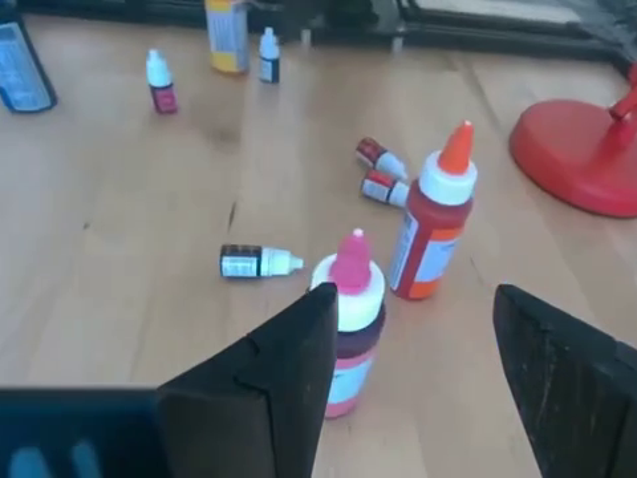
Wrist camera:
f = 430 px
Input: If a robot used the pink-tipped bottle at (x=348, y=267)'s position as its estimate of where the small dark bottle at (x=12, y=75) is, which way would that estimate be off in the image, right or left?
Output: Right
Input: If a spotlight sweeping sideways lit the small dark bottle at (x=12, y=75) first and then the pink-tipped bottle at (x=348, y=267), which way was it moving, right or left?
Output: Right
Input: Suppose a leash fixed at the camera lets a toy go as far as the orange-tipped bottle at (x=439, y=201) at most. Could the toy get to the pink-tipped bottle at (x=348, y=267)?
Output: Yes
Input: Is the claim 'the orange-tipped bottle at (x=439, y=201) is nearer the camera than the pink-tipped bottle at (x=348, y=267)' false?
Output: Yes
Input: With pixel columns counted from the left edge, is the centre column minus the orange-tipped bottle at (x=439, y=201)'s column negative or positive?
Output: Negative
